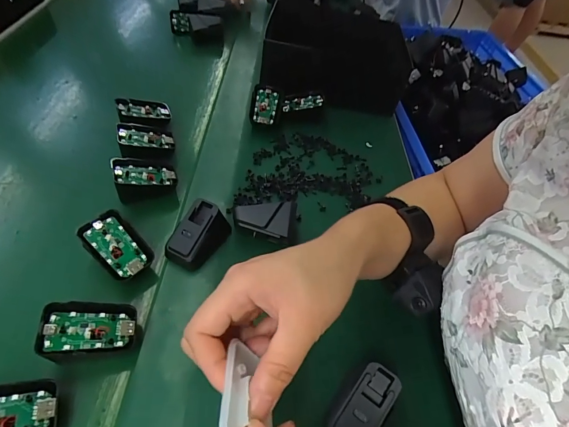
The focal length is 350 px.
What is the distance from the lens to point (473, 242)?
237 millimetres

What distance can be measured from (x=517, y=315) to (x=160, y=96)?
0.89 m

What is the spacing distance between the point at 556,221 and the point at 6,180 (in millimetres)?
517

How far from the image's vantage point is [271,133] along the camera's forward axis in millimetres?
505

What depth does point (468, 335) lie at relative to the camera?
20.9cm

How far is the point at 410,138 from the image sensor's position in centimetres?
60.5

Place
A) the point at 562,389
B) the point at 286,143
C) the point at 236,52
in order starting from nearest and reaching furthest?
the point at 562,389 < the point at 286,143 < the point at 236,52

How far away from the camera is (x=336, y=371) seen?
0.31 meters

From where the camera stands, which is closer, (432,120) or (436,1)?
(432,120)

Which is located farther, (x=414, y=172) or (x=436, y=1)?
(x=436, y=1)

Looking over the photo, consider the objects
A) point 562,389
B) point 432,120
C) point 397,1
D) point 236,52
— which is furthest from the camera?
point 397,1

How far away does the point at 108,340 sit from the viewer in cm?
28.7

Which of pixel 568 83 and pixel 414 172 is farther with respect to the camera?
pixel 414 172

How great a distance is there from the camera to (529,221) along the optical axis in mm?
204

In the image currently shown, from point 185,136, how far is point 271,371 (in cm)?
38.6

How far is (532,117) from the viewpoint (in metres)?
0.25

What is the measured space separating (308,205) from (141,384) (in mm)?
254

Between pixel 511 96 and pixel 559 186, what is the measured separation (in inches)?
24.56

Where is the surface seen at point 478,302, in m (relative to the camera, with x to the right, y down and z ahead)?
(0.113, 0.052, 0.206)

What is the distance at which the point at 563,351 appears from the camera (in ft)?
0.56

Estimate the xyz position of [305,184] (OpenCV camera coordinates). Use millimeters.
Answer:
(26, -37, 451)

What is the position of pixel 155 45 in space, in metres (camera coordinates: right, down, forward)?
(-0.263, -0.343, 0.718)

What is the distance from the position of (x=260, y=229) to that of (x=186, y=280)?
8.9cm
